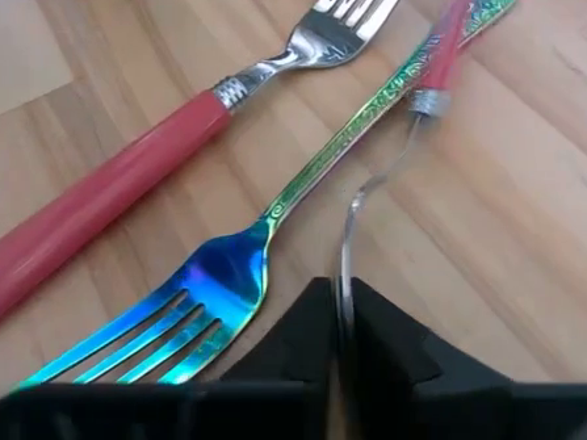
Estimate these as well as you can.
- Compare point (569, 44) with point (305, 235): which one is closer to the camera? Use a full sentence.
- Measured from the camera, the closer of point (569, 44) and point (305, 235) is point (305, 235).
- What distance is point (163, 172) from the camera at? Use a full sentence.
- The distance from the camera to point (163, 172) is 5.0 inches.
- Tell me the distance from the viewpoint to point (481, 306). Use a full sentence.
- The distance from the camera to point (481, 306) is 4.3 inches.
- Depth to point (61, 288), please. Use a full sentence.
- Point (61, 288) appears at a camera distance of 4.7 inches.
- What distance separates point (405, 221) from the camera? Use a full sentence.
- Seen from the camera, point (405, 221) lies at a depth of 4.8 inches.
